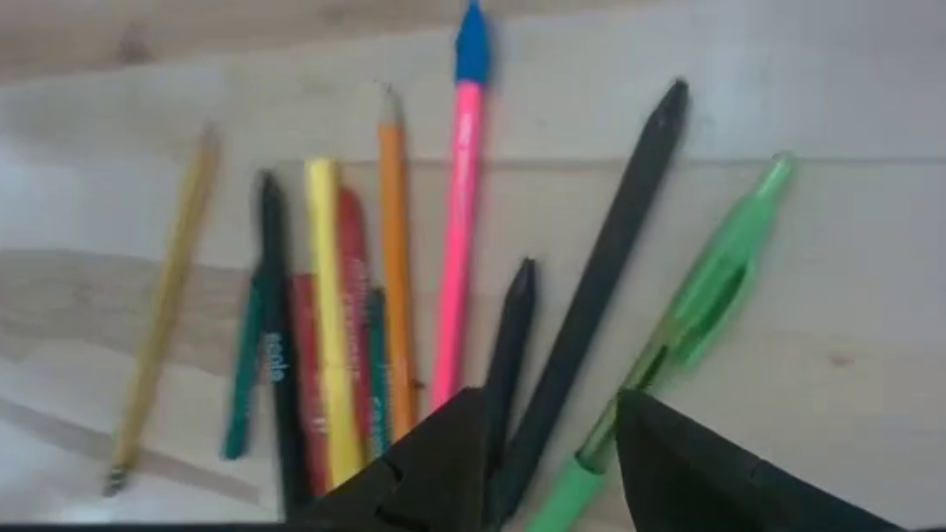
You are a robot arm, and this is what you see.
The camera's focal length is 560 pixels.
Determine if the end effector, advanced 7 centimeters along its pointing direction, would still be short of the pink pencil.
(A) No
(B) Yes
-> (B)
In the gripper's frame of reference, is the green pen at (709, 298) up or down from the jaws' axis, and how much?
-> 0.8 centimeters up.
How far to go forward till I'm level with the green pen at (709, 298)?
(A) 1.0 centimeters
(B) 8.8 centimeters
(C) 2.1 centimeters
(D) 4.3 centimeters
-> (D)
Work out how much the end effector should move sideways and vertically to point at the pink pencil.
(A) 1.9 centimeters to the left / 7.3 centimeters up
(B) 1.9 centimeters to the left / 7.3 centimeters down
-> (A)
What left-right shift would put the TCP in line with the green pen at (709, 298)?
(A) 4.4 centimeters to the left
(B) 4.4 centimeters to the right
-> (B)
